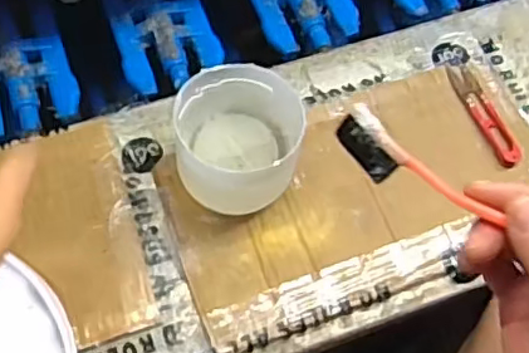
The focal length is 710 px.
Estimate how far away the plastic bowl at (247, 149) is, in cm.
54.1
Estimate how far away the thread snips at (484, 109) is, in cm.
60.4
